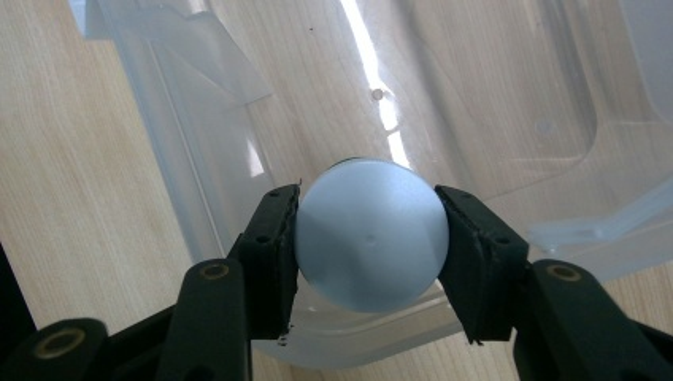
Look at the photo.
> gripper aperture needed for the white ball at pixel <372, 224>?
Best guess: 38 millimetres.
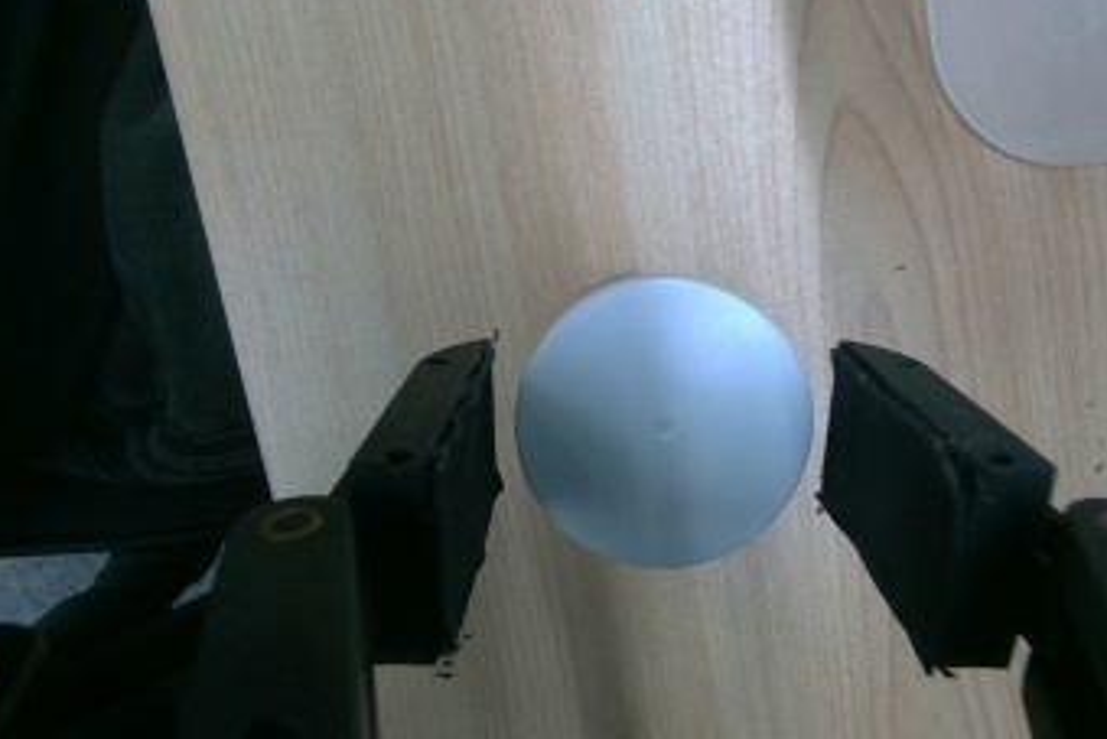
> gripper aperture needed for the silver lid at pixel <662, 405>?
Best guess: 39 millimetres.
